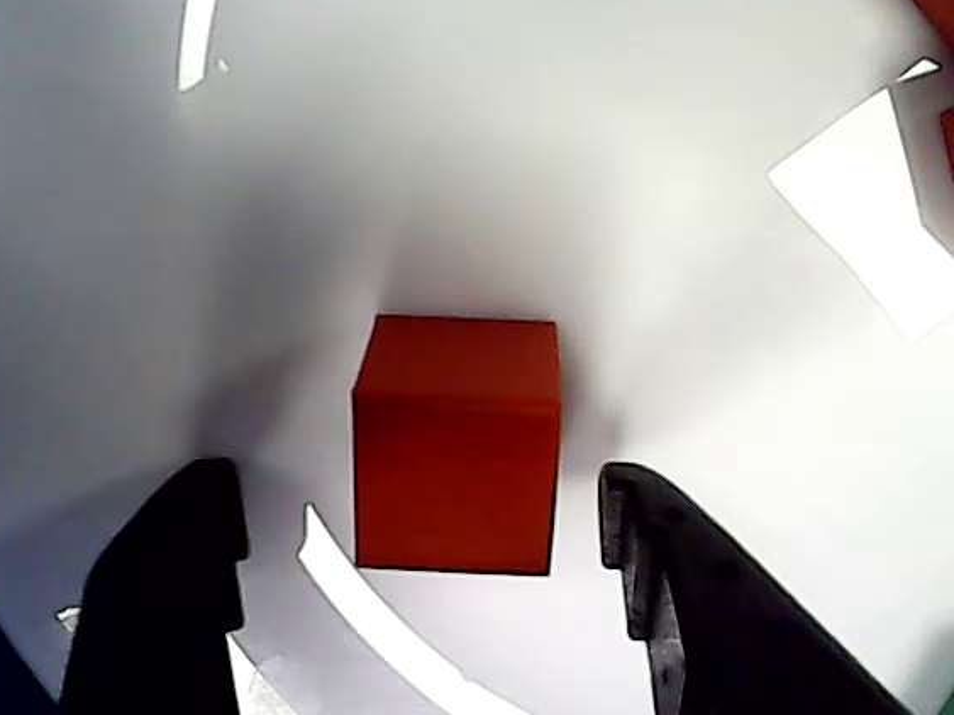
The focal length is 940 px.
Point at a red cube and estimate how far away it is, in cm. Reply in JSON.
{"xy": [460, 443], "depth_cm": 8.9}
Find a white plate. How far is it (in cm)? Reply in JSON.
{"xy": [463, 156], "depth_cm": 9.7}
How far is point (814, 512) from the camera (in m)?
0.11
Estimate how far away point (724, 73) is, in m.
0.09
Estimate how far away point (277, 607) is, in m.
0.11
